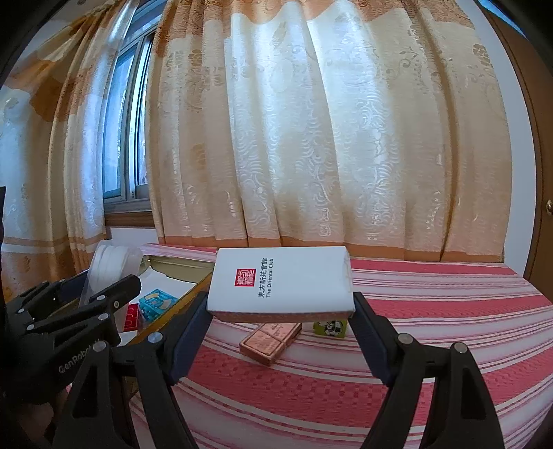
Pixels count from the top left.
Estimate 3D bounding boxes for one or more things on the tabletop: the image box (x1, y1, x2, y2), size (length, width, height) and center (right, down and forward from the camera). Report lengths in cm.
- brown box: [240, 329, 285, 366], [4.1, 3.0, 1.7], [-1.5, 13.7, 20.4] cm

